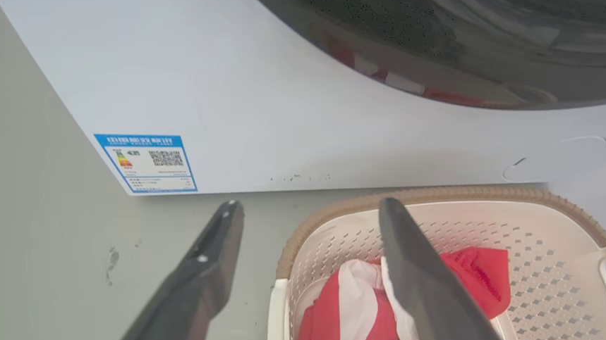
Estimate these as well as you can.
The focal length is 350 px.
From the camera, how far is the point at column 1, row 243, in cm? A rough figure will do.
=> 41 centimetres.
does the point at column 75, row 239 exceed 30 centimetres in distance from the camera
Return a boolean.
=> True
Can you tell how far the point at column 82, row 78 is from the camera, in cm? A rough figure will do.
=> 25 centimetres or so.
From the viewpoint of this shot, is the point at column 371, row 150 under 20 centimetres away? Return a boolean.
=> False
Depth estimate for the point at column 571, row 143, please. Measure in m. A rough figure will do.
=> 0.37 metres or so.
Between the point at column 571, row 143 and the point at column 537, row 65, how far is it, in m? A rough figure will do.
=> ~0.22 metres
